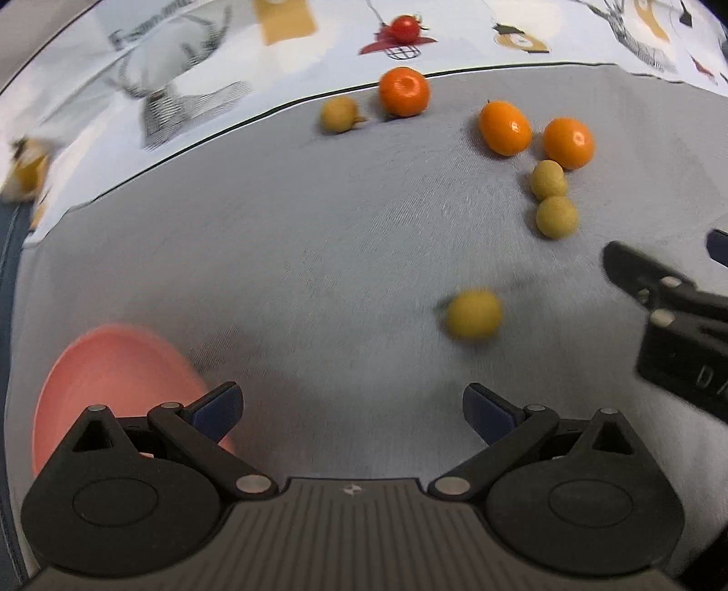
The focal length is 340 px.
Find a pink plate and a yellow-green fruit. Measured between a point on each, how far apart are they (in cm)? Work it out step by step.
Pink plate: at (109, 377), depth ≈ 17.9 cm
Yellow-green fruit: at (473, 313), depth ≈ 15.9 cm
Offset in the image plane ≈ 22.7 cm
Depth offset = 17.9 − 15.9 = 2.0 cm
Straight-line distance = √(offset in the image plane² + depth offset²) = √(22.7² + 2.0²) = 22.8 cm
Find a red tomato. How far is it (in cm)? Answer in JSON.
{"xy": [405, 27], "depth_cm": 25.0}
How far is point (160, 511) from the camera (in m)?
0.04
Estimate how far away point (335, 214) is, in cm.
20.8
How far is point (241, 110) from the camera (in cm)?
26.0
